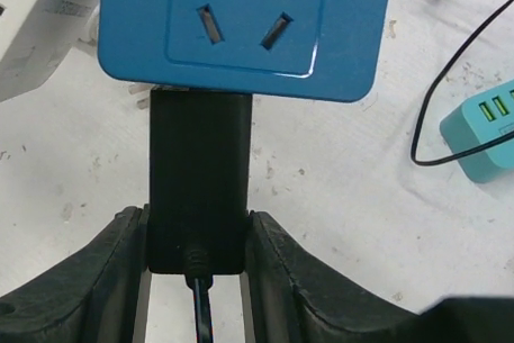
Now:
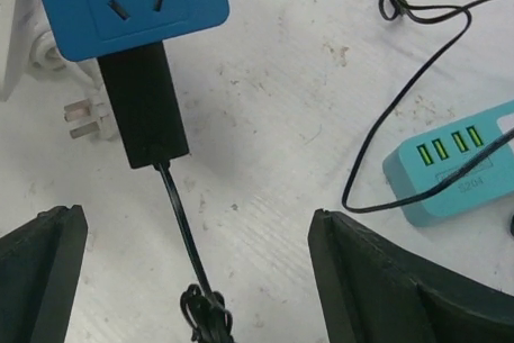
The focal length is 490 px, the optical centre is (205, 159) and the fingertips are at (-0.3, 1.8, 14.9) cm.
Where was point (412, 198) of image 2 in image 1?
[479, 148]
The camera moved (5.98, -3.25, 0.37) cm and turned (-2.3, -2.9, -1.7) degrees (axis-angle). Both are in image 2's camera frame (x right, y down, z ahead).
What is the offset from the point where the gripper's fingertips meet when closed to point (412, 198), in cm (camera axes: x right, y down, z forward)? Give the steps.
In image 1: (479, 148)
Lens distortion: small
Corrected for the turn = (479, 148) rotated by (2.3, 2.9, 1.7) degrees = (513, 136)
Shift in x = 513 - 412 = 101 px
Pixels from centre = 513 - 205 = 308 px
Depth = (focal length * move right - pixels from centre * move ahead) / shift = (490 * 5.98 - 308 * 0.37) / 101 = (2930.2 - 113.96) / 101 = 2816.24 / 101 = 27.9 cm
Right of the camera = (x - centre x) * depth / focal length = (412 - 205) * 27.9 / 490 = 11.8 cm
Down from the camera = (y - centre y) * depth / focal length = (198 - 159) * 27.9 / 490 = 2.2 cm
Offset = (right, down, depth) - fingertips = (11.8, 2.2, 27.9) - (-0.3, 1.8, 14.9) = (12.1, 0.4, 13.0) cm
Between the fingers? no
